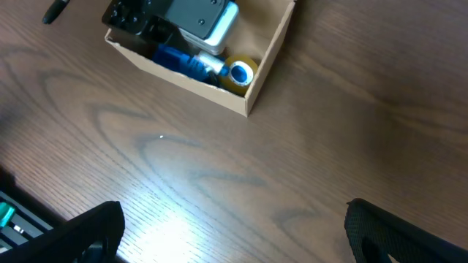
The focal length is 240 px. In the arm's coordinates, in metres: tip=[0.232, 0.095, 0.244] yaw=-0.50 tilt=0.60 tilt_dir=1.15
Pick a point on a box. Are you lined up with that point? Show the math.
Box: pixel (256, 39)
Spot straight below the gripper: (242, 184)
Error right in the picture ~ 0.023 m
Error up in the picture ~ 0.223 m
Picture right, in the arm's axes = (cos(yaw), sin(yaw)) = (cos(-0.50), sin(-0.50)) = (0.878, -0.479)
Picture up, in the arm's axes = (-sin(yaw), cos(yaw)) = (0.479, 0.878)
Move = error right * picture right + error up * picture up = 0.023 * (0.878, -0.479) + 0.223 * (0.479, 0.878) = (0.127, 0.185) m
Target = tip + move = (0.232, 0.095) + (0.127, 0.185) = (0.359, 0.280) m
Distance to move = sqrt(0.127**2 + 0.185**2) = 0.224 m
Lined up (within 0.02 m)? 0.224 >= 0.02, so no
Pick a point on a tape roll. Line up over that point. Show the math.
Tape roll: pixel (236, 81)
Spot straight below the gripper: (242, 184)
Error right in the picture ~ -0.007 m
Error up in the picture ~ 0.143 m
Picture right, in the arm's axes = (cos(yaw), sin(yaw)) = (cos(-0.50), sin(-0.50)) = (0.878, -0.479)
Picture up, in the arm's axes = (-sin(yaw), cos(yaw)) = (0.479, 0.878)
Move = error right * picture right + error up * picture up = -0.007 * (0.878, -0.479) + 0.143 * (0.479, 0.878) = (0.062, 0.129) m
Target = tip + move = (0.232, 0.095) + (0.062, 0.129) = (0.294, 0.224) m
Distance to move = sqrt(0.062**2 + 0.129**2) = 0.143 m
Lined up to begin with (within 0.02 m)? 0.143 >= 0.02, so no
